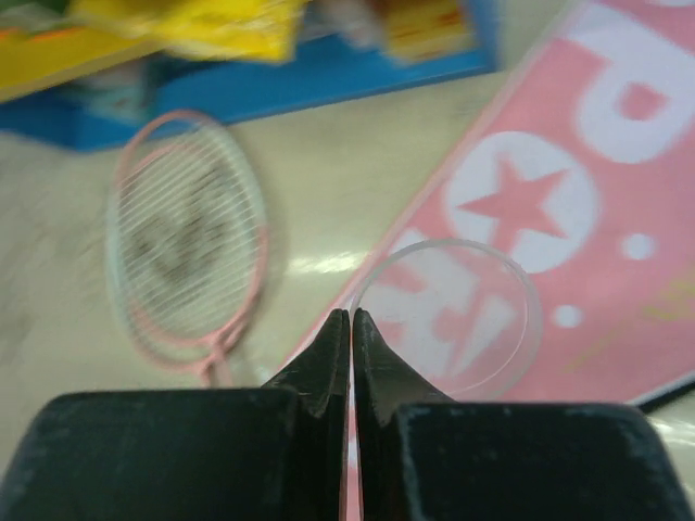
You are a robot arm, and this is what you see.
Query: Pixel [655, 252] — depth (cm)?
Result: 26.5 cm
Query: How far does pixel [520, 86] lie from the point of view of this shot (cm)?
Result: 29.6 cm
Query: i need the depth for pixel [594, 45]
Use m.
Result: 0.276 m
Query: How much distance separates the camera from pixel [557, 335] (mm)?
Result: 288 mm
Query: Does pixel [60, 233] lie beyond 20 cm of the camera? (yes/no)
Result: yes
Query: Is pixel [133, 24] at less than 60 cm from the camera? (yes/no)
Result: yes
